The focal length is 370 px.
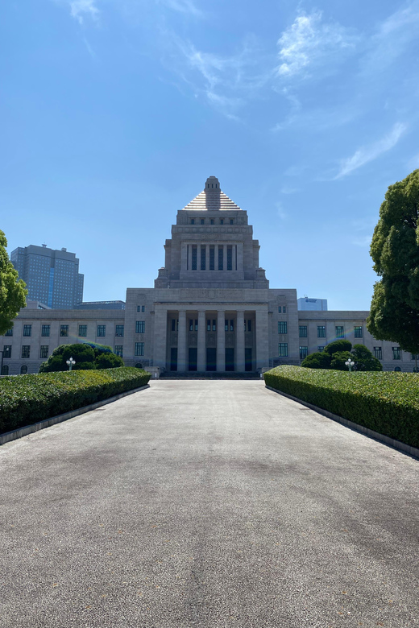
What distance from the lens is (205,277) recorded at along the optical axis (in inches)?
2584

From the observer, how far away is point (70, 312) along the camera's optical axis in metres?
65.9

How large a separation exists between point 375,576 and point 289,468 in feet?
12.4

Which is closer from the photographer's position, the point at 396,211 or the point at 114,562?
the point at 114,562

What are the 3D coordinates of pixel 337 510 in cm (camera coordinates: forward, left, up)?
(548, -188, -290)

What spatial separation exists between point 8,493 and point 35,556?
250 centimetres

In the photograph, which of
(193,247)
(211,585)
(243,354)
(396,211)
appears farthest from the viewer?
(193,247)

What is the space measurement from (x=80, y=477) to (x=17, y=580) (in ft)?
11.1

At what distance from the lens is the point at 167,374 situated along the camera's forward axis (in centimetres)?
5366

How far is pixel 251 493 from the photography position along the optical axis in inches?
242

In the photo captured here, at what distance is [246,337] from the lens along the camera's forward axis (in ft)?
207

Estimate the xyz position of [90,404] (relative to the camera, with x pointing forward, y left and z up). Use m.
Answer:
(17.09, 5.44, -4.15)

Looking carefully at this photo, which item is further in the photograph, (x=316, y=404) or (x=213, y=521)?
(x=316, y=404)

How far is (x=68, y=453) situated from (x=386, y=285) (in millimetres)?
22091

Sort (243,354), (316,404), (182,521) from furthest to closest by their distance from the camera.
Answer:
(243,354) > (316,404) > (182,521)

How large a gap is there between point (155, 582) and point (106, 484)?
127 inches

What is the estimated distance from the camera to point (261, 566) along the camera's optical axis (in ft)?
13.0

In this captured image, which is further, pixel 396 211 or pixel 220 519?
pixel 396 211

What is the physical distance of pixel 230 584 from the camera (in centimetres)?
363

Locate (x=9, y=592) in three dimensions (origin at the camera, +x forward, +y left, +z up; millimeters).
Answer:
(3537, 1898, -2639)

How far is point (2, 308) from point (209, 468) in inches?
983

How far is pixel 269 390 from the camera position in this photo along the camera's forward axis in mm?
28406

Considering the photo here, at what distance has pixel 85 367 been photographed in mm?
42469
